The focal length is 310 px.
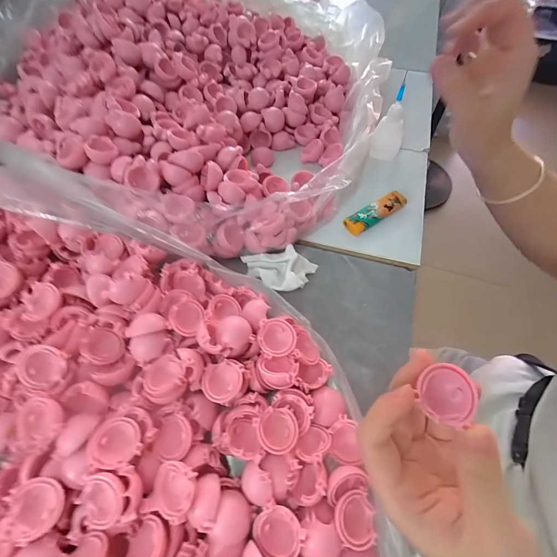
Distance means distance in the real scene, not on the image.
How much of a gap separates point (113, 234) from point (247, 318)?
0.485ft

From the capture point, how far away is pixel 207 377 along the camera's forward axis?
231 mm

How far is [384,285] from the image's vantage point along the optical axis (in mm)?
307

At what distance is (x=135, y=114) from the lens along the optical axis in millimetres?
345

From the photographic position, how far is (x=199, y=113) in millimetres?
330

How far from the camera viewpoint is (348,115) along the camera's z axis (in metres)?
0.415

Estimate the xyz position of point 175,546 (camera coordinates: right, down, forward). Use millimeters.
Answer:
(-63, 163, 193)

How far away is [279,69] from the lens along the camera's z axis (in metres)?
0.407

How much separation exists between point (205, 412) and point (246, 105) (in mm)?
356

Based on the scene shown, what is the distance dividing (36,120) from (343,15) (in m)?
0.525

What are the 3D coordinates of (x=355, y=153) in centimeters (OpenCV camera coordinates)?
(9.2, -14.9, 36.0)

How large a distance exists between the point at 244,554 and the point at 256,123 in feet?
1.363

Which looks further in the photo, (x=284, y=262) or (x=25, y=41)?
(x=25, y=41)

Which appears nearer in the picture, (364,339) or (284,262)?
(364,339)

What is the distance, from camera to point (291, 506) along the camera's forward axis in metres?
0.207

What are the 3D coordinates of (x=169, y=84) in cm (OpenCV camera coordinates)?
(-14.1, -25.1, 38.9)

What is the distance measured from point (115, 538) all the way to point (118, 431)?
59mm

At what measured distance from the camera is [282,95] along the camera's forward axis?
15.72 inches

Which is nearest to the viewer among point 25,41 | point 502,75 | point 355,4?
point 502,75

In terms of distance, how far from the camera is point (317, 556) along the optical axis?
194mm

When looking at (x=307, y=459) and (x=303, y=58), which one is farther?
(x=303, y=58)

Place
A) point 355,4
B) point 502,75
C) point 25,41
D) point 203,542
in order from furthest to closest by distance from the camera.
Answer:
point 355,4
point 25,41
point 502,75
point 203,542
